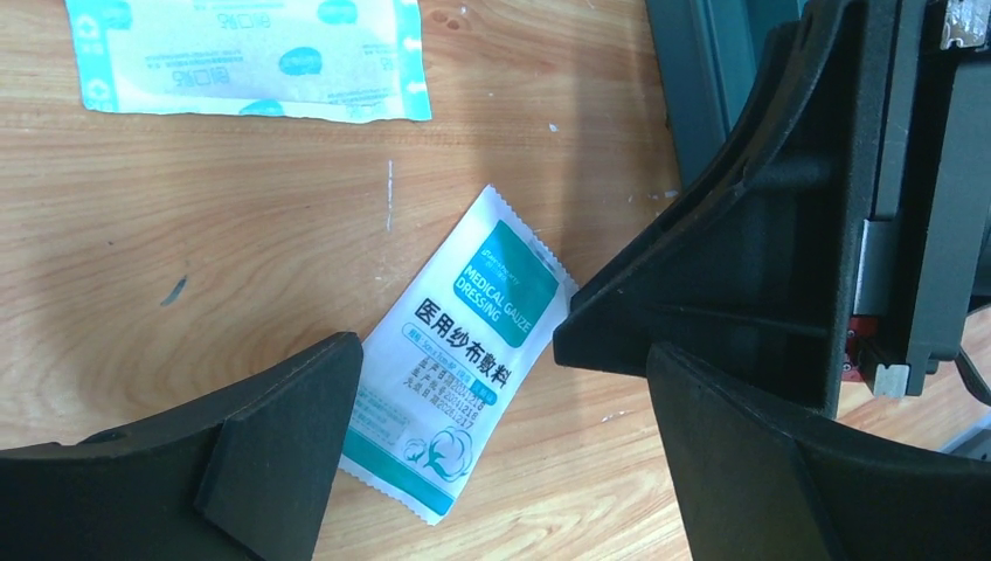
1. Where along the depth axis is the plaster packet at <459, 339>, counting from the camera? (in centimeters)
17.1 cm.
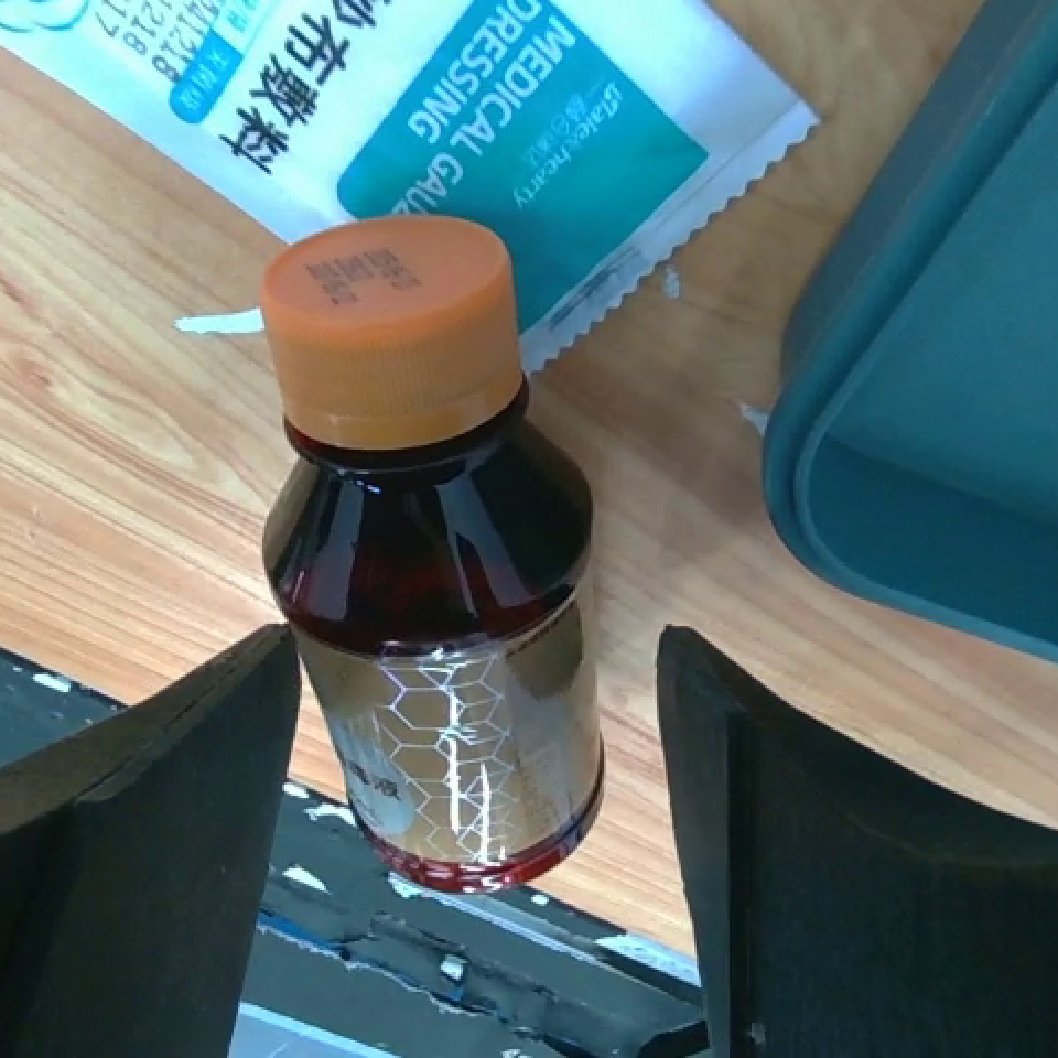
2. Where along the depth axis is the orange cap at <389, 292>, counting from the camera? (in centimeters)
10.1 cm.
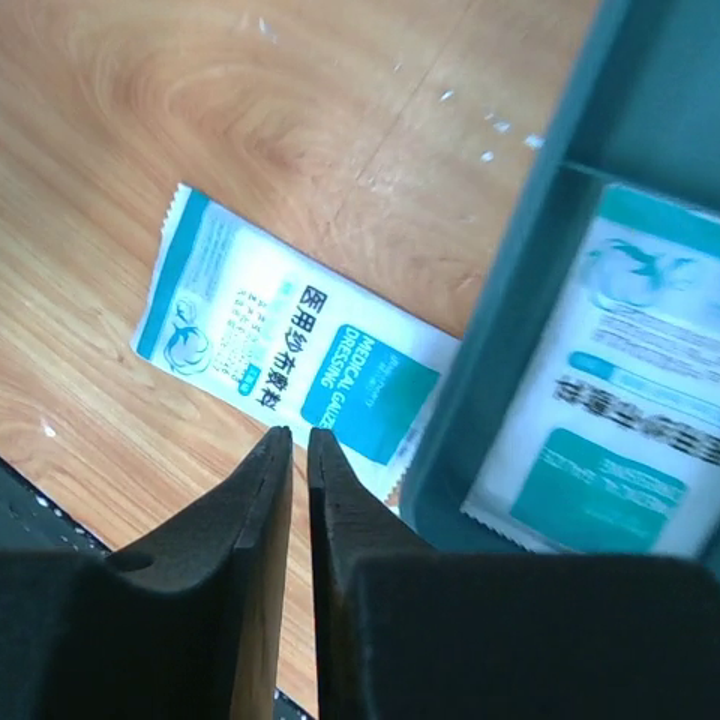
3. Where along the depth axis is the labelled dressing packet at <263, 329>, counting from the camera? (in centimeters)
19.9 cm.
